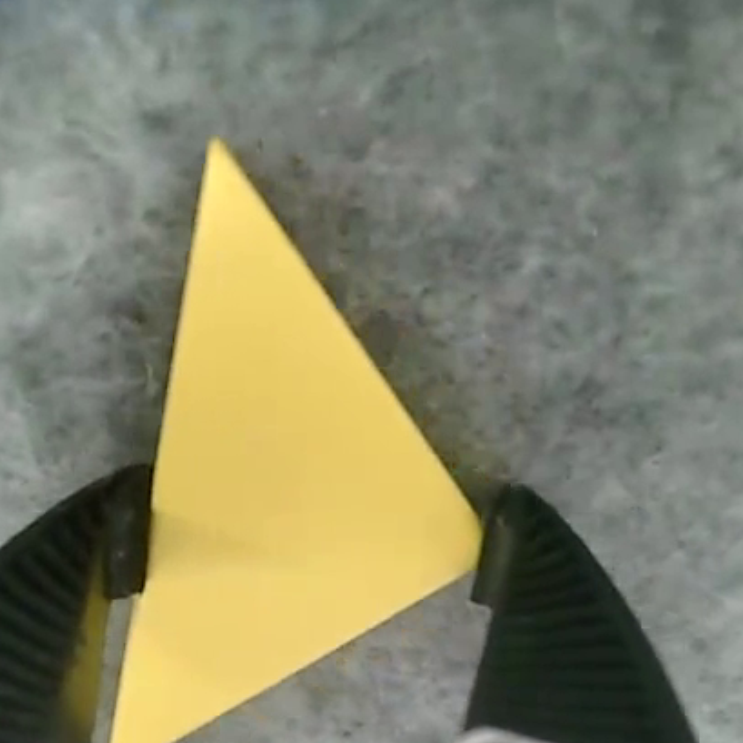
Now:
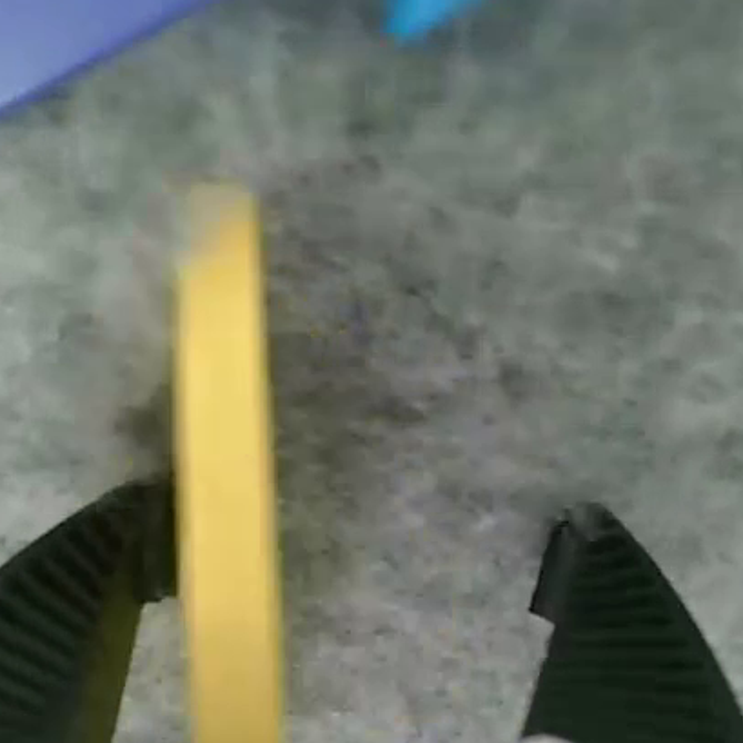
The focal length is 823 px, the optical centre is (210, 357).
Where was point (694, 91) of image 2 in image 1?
[517, 44]
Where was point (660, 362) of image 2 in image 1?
[511, 309]
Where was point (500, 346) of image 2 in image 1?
[364, 294]
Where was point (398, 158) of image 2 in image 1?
[258, 106]
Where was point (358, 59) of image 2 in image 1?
[216, 8]
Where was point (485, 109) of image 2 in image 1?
[333, 59]
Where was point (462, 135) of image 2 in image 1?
[314, 83]
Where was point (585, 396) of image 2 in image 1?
[446, 345]
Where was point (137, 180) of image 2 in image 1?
[15, 124]
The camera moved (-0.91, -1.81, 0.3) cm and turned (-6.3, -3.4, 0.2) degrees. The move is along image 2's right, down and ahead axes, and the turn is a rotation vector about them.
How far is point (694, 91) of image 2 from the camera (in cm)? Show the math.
Same point in image 1: (517, 44)
Lens distortion: small
With the camera's turn undone = (517, 44) rotated by (6.3, 3.4, -0.2) degrees = (590, -75)
Parallax in y = -75 - 91 = -166 px
Pixels from centre = -75 - 357 = -432 px
Depth = (focal length * move down - pixels from centre * move ahead) / parallax = (823 * (-1.81) - (-432) * 0.3) / (-166) = (-1489.63 - (-129.6)) / (-166) = -1360.03 / (-166) = 8.2 cm
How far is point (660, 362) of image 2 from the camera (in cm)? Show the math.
Same point in image 1: (511, 309)
Lens distortion: small
With the camera's turn undone = (511, 309) rotated by (6.3, 3.4, -0.2) degrees = (572, 214)
Parallax in y = 214 - 362 = -148 px
Pixels from centre = 214 - 357 = -143 px
Depth = (focal length * move down - pixels from centre * move ahead) / parallax = (823 * (-1.81) - (-143) * 0.3) / (-148) = (-1489.63 - (-42.9)) / (-148) = -1446.73 / (-148) = 9.8 cm
